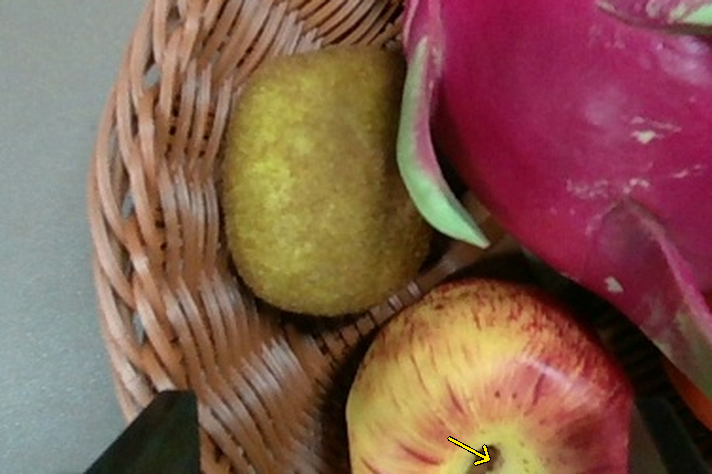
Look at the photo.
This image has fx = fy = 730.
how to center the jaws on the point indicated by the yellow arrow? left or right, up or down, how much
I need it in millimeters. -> 17 mm right; 7 mm down
